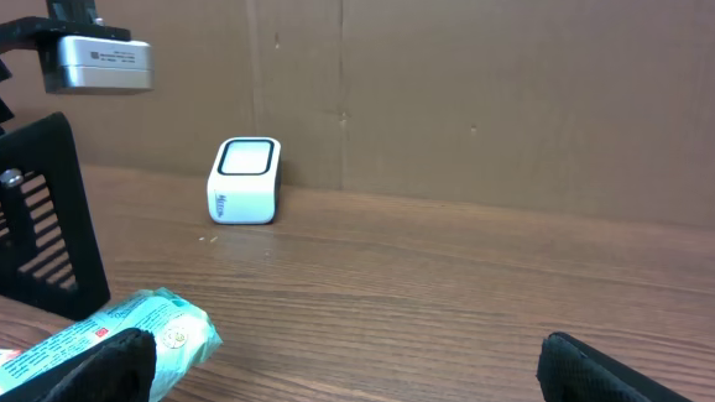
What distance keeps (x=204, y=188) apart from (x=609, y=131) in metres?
0.603

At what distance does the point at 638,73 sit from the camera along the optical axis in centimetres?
49.8

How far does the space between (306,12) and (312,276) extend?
0.367 meters

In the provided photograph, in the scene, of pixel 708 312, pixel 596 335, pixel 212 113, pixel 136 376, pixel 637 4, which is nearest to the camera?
pixel 136 376

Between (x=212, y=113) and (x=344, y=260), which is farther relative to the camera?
(x=212, y=113)

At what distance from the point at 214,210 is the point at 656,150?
1.926ft

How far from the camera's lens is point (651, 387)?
67 millimetres

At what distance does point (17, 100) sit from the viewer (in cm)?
77.2

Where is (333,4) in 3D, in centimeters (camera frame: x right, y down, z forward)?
(-3.3, -26.9, 54.8)

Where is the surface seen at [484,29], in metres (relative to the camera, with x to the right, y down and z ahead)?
(0.163, -0.221, 0.518)

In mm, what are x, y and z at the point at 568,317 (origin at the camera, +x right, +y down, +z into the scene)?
(203, 112, 388)

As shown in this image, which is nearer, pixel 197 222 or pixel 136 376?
pixel 136 376

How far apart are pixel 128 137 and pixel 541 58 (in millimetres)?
694

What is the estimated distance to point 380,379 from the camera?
316 millimetres

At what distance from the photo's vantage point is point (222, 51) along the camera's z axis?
61.4 centimetres

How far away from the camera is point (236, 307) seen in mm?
391

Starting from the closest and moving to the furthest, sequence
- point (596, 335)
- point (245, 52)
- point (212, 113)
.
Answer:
point (596, 335)
point (245, 52)
point (212, 113)

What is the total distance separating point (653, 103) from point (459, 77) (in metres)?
0.241

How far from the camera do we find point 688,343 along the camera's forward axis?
0.358 m

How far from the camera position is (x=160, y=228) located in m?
0.532

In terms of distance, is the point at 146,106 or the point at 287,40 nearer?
the point at 287,40

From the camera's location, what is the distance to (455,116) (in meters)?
0.571
